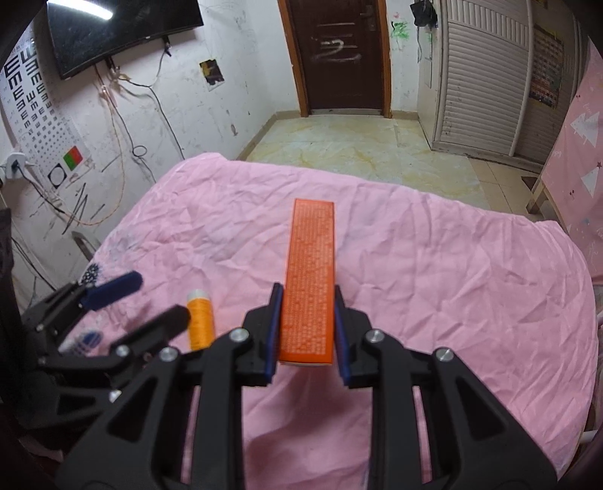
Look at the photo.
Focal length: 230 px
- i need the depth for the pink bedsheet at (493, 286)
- 13.1 cm
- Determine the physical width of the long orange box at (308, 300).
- 2.3 cm
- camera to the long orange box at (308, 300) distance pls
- 10.5 cm
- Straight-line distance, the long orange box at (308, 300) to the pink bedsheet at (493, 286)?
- 14.4 cm
